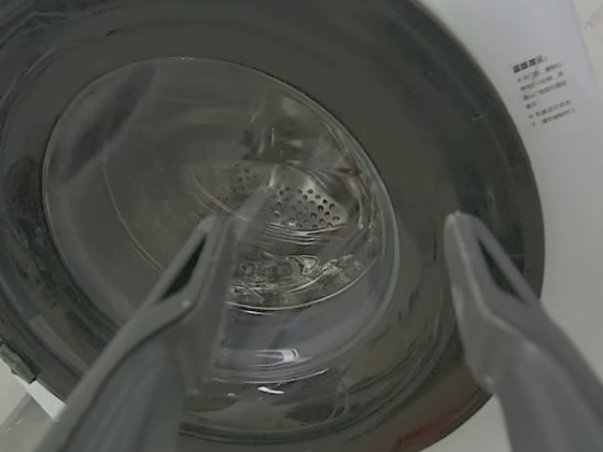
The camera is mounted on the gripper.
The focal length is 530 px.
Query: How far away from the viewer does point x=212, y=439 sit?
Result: I'd say 54.7 centimeters.
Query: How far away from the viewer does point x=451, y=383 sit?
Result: I'd say 41.3 centimeters.
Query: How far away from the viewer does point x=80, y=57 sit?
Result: I'd say 37.8 centimeters.
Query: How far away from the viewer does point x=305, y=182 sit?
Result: I'd say 45.1 centimeters.
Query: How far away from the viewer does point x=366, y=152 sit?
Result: I'd say 36.0 centimeters.
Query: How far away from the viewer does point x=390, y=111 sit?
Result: I'd say 33.1 centimeters.
